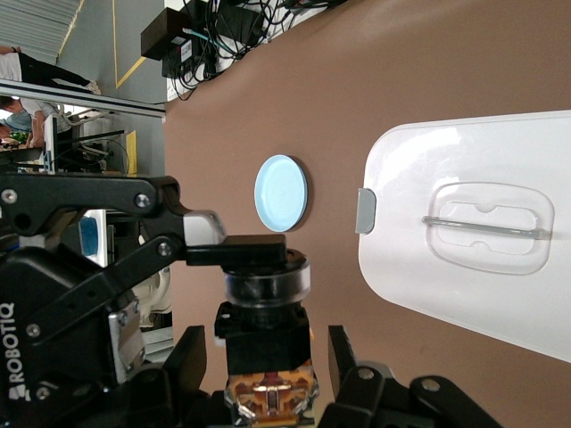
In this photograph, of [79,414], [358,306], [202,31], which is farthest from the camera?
[202,31]

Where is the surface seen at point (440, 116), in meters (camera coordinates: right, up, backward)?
(0.246, 0.160, -0.552)

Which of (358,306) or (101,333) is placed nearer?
(101,333)

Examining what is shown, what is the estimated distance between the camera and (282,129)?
2.751 feet

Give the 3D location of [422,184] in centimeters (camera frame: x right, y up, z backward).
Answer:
(16.7, 3.9, -42.7)

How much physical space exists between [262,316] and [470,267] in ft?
1.12

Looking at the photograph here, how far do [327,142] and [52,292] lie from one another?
645mm

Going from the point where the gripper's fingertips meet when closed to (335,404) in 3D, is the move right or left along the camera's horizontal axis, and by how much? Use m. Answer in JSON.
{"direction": "right", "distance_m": 0.024}

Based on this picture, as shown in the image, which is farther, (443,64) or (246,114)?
(246,114)

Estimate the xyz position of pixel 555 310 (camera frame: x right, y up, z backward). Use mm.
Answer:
(261, -93, -333)

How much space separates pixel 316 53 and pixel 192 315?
0.96m

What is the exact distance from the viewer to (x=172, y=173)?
51.43 inches

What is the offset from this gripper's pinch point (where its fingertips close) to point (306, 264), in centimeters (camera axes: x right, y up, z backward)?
(1.8, 4.1, 2.8)

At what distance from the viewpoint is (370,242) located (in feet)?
1.59

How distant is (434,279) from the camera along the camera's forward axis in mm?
422

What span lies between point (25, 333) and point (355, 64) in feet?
2.21

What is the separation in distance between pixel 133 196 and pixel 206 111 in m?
1.03

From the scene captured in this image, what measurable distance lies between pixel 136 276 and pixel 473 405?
129 mm

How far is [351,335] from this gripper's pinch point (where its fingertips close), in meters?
0.59

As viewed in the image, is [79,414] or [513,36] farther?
[513,36]

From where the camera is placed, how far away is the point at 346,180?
700 millimetres

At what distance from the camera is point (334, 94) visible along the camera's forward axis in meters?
0.71

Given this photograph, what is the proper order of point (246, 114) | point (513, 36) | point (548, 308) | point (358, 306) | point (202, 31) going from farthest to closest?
1. point (202, 31)
2. point (246, 114)
3. point (358, 306)
4. point (513, 36)
5. point (548, 308)

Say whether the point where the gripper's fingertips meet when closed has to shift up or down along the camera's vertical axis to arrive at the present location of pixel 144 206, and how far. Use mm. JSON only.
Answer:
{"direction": "up", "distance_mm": 63}

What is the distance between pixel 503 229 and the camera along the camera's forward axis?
362mm

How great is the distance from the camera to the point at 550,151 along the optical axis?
0.33m

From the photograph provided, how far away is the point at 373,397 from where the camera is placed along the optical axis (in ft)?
0.33
